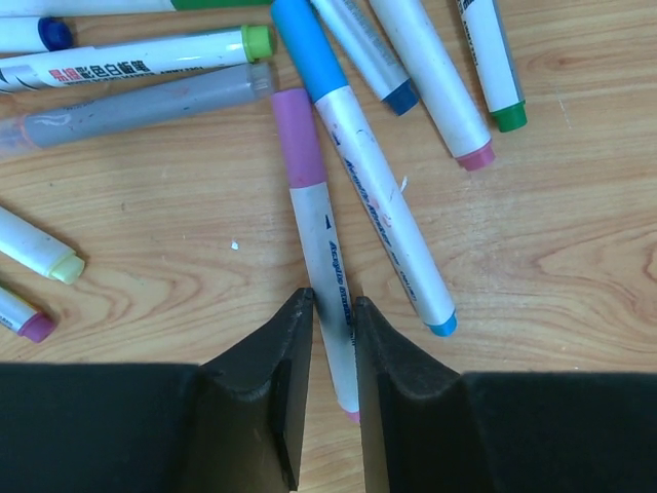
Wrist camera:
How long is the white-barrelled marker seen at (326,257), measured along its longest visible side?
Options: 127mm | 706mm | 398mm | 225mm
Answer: 127mm
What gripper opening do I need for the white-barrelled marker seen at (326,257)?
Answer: 12mm
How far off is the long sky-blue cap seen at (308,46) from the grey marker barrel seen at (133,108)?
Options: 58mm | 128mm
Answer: 58mm
